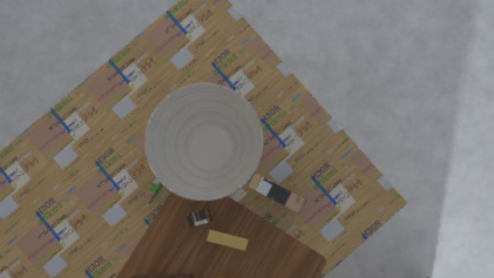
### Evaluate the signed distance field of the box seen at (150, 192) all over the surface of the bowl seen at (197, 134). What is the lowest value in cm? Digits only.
4.7

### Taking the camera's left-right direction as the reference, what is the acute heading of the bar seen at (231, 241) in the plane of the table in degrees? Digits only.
15

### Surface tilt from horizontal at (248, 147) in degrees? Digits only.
54

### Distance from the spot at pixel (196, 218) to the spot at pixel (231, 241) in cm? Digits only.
9.2

